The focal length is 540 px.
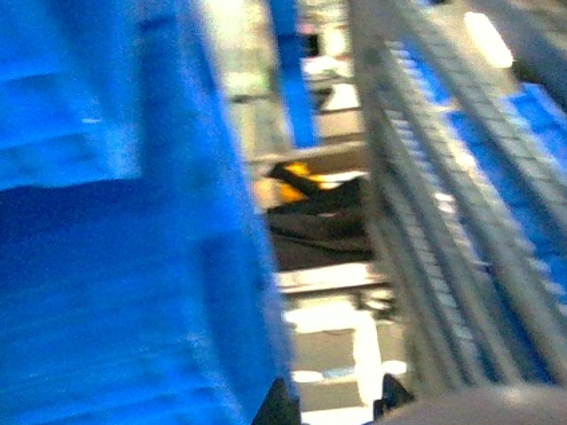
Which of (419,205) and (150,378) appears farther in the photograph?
(419,205)

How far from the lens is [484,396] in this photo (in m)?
0.07

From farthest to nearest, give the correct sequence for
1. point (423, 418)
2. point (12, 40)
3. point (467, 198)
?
point (467, 198), point (12, 40), point (423, 418)

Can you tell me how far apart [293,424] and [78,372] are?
0.29 metres

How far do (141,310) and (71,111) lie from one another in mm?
194

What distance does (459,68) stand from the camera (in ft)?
2.41

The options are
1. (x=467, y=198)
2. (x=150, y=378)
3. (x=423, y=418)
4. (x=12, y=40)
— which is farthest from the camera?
(x=467, y=198)

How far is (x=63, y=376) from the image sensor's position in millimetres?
334

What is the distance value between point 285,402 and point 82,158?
0.15 metres

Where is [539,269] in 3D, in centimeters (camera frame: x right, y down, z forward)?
(30.1, 6.7, 62.8)

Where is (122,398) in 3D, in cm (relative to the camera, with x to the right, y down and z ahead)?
(-10.4, 12.1, 33.9)

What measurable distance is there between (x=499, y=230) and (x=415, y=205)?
10.31 inches

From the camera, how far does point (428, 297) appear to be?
94.6 cm

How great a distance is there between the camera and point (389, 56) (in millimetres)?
927

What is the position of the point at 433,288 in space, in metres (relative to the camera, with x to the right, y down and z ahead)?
(0.264, 0.134, 0.937)

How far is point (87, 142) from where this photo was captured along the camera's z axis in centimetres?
21.1

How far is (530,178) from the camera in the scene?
625 mm

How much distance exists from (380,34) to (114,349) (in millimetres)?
749

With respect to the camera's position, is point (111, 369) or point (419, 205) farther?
point (419, 205)

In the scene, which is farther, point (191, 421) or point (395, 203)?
point (395, 203)

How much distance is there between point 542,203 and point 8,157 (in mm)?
559

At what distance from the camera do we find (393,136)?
37.85 inches

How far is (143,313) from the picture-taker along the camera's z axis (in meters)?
0.36
